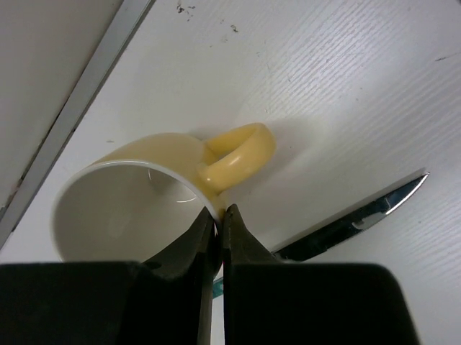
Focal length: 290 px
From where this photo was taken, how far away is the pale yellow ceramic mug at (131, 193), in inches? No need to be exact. 7
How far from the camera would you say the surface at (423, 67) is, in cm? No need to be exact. 17
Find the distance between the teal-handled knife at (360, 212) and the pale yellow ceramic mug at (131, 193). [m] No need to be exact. 0.15
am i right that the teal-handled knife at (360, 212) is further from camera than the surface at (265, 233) nope
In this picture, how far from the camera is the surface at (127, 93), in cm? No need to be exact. 25
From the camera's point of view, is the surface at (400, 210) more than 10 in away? nope
